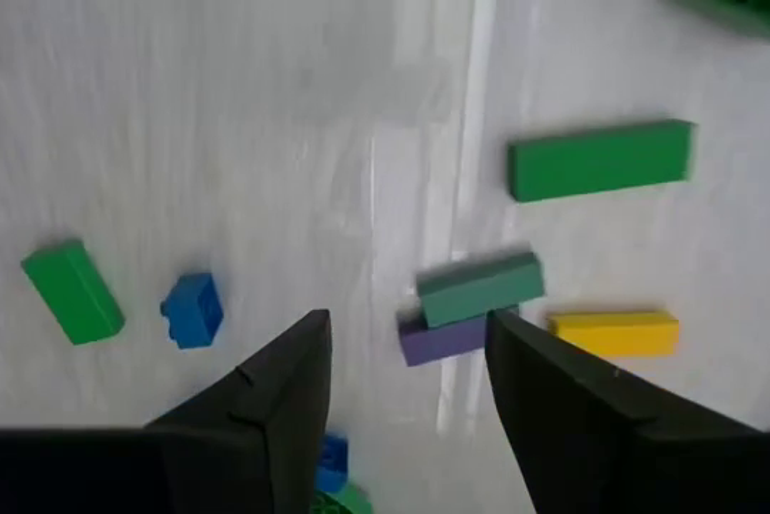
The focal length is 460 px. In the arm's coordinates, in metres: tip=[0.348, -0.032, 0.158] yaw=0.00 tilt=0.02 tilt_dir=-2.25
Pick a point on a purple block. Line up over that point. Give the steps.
Purple block: at (444, 340)
Where the gripper would land: (382, 184)
Error right in the image: about 0.039 m
Error up in the image: about -0.093 m
Image right, in the arm's axes = (cos(yaw), sin(yaw)) = (cos(0.00), sin(0.00)) = (1.000, 0.000)
Image up, in the arm's axes = (-sin(yaw), cos(yaw)) = (0.000, 1.000)
Move = error right * image right + error up * image up = 0.039 * (1.000, 0.000) + (-0.093) * (0.000, 1.000) = (0.039, -0.093) m
Target = tip + move = (0.348, -0.032) + (0.039, -0.093) = (0.387, -0.125) m
Length of the move = sqrt(0.039^2 + (-0.093)^2) = 0.101 m
Lined up to begin with (within 0.02 m)? 0.101 >= 0.02, so no
